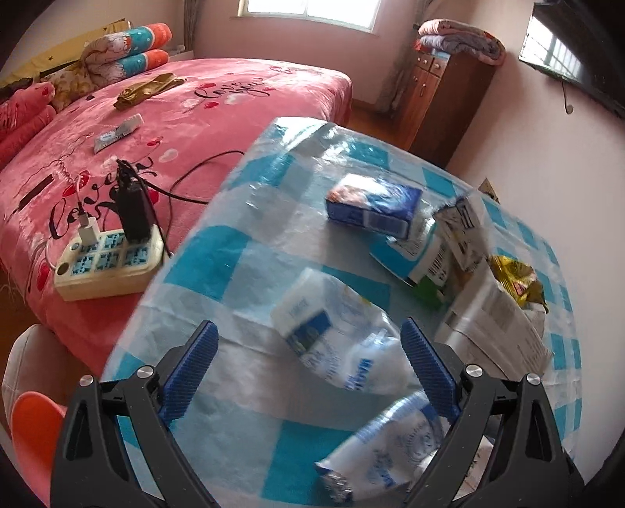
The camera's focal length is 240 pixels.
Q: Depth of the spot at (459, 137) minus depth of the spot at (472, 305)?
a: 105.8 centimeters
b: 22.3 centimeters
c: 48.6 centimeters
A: a
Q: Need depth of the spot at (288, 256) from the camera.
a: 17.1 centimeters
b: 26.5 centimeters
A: a
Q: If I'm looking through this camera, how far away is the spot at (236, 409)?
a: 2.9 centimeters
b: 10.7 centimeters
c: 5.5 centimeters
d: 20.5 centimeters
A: b
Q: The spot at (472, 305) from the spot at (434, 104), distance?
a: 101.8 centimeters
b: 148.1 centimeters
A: b
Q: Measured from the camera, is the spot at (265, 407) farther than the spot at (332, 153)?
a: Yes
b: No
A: b
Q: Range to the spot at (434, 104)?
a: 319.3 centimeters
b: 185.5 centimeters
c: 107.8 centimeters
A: c
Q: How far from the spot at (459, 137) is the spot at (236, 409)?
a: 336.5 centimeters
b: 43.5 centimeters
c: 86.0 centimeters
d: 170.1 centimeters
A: d
